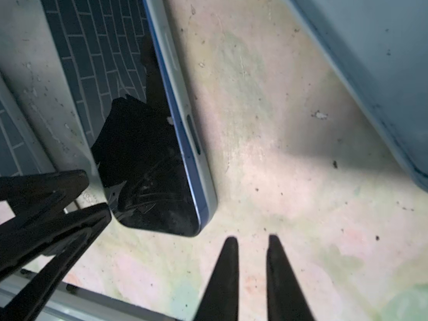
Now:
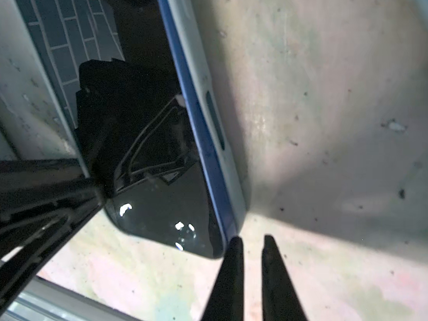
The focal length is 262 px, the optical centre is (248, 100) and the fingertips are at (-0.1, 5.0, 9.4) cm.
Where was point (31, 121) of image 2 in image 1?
[70, 144]
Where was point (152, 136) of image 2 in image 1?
[151, 147]
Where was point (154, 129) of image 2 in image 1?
[152, 142]
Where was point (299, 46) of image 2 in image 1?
[251, 68]
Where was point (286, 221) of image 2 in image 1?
[261, 199]
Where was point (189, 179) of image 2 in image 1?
[176, 176]
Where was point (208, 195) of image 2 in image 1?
[188, 187]
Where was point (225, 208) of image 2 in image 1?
[200, 196]
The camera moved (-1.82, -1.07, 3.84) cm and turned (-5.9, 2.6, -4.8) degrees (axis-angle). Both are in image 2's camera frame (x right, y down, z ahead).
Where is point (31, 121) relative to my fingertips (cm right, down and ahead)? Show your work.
Match in image 1: (70, 144)
Lens distortion: small
Corrected for the turn = (70, 144) rotated by (5.9, -2.6, 4.8) degrees = (52, 102)
Disparity in x = 52 - 31 = 21 px
Pixels from centre = 52 - 248 = -196 px
Depth = (focal length * move right - pixels from centre * move ahead) / disparity = (262 * (-1.82) - (-196) * 3.84) / 21 = (-476.84 - (-752.64)) / 21 = 275.8 / 21 = 13.1 cm
Right of the camera = (x - centre x) * depth / focal length = (31 - 248) * 13.1 / 262 = -10.8 cm
Down from the camera = (y - centre y) * depth / focal length = (121 - 100) * 13.1 / 262 = 1.0 cm
From the fingertips = (right, down, depth) - fingertips = (-10.8, 1.0, 13.1) - (-0.1, 5.0, 9.4) = (-10.7, -4.0, 3.7) cm
Is that point where the fingertips would close? no
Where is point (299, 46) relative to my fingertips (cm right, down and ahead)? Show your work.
Match in image 1: (251, 68)
Lens distortion: small
Corrected for the turn = (251, 68) rotated by (5.9, -2.6, 4.8) degrees = (243, 40)
Disparity in x = 243 - 299 = -56 px
Pixels from centre = 243 - 248 = -5 px
Depth = (focal length * move right - pixels from centre * move ahead) / disparity = (262 * (-1.82) - (-5) * 3.84) / (-56) = (-476.84 - (-19.2)) / (-56) = -457.64 / (-56) = 8.2 cm
Right of the camera = (x - centre x) * depth / focal length = (299 - 248) * 8.2 / 262 = 1.6 cm
Down from the camera = (y - centre y) * depth / focal length = (46 - 100) * 8.2 / 262 = -1.7 cm
From the fingertips = (right, down, depth) - fingertips = (1.6, -1.7, 8.2) - (-0.1, 5.0, 9.4) = (1.7, -6.7, -1.2) cm
Is that point where the fingertips would close? no
